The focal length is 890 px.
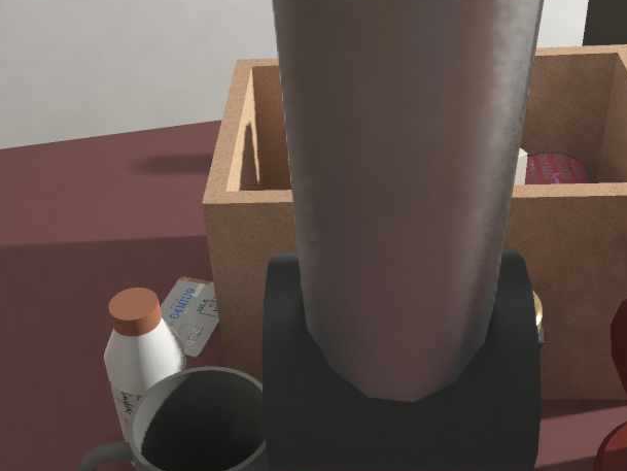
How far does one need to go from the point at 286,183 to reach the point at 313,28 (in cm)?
52.4

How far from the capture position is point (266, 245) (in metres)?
0.56

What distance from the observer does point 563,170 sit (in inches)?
25.60

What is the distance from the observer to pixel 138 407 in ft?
1.62

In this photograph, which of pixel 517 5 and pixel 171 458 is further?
pixel 171 458

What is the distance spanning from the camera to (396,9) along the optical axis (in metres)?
0.22

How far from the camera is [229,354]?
61.7 cm

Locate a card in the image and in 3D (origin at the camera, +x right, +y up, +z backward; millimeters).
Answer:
[192,312], at (-98, -62, -718)

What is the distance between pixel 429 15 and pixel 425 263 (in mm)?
95

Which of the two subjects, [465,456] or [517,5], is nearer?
[517,5]

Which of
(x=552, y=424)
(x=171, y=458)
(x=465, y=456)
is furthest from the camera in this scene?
(x=552, y=424)

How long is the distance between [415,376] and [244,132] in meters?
0.34

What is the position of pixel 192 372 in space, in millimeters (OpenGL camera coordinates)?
(-70, -79, -514)

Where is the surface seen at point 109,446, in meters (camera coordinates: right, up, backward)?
(-0.113, -0.117, -0.489)

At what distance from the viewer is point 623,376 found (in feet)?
1.58

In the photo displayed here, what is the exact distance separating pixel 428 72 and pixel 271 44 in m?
0.80

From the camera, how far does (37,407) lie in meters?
0.64

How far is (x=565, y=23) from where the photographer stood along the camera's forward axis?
1054 mm
